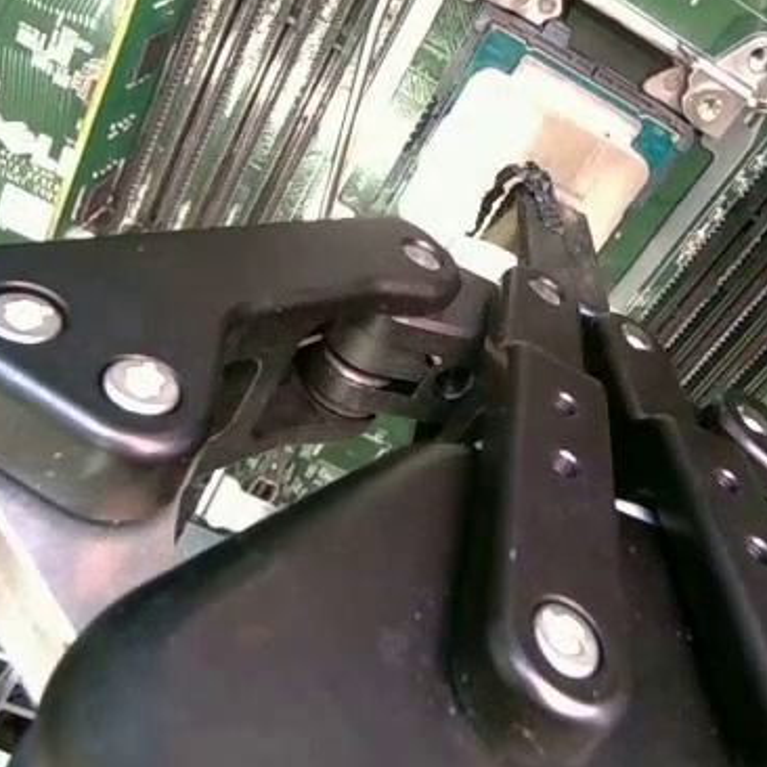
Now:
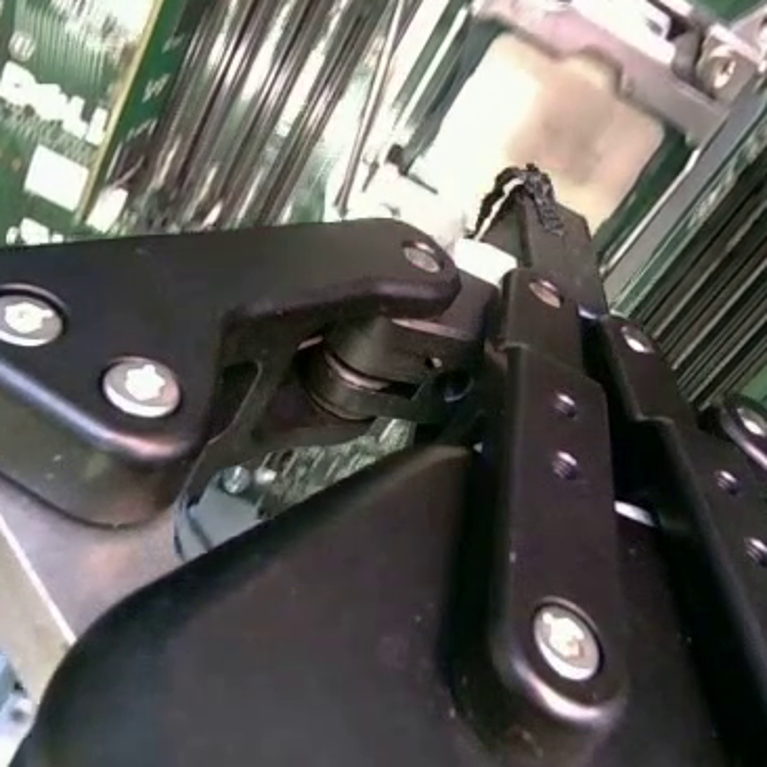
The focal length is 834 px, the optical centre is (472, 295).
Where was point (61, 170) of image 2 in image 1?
[31, 208]
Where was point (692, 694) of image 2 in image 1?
on the gripper
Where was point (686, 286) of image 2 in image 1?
[675, 322]
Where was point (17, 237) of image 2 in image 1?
out of view
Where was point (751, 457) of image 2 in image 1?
on the gripper
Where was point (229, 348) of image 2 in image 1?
on the gripper
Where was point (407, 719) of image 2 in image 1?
on the gripper
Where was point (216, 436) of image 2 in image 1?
on the gripper
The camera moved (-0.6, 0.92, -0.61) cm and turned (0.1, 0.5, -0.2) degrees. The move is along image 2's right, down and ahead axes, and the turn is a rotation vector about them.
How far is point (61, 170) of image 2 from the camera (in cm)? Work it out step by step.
In image 1: (31, 208)
Lens distortion: small
With the camera's turn undone = (31, 208) rotated by (-0.1, -0.5, 0.2) degrees = (22, 208)
Parallax in x = 22 - 61 = -39 px
Pixels from centre = 22 - 472 = -450 px
Depth = (focal length * move right - pixels from centre * move ahead) / parallax = (834 * (-0.6) - (-450) * (-0.61)) / (-39) = (-500.4 - 274.5) / (-39) = -774.9 / (-39) = 19.9 cm
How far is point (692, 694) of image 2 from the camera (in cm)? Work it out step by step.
In image 1: it moves with the camera, so can't triangulate
Depth by eye ~ 7.5 cm
